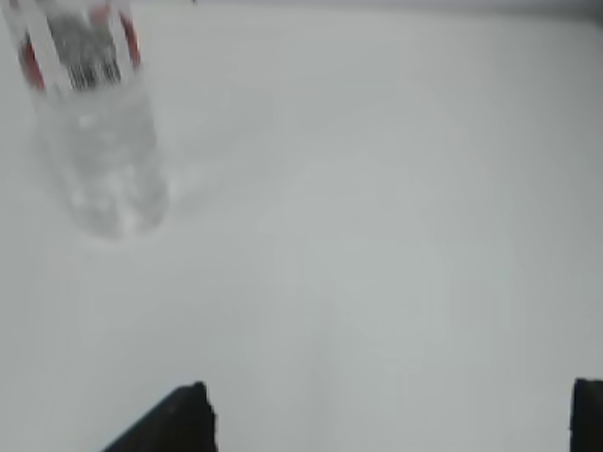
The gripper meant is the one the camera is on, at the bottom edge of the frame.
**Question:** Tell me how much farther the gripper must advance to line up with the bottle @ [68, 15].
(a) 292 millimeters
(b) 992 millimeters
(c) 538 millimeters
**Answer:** a

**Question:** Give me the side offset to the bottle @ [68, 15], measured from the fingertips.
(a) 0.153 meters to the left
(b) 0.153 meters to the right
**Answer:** a

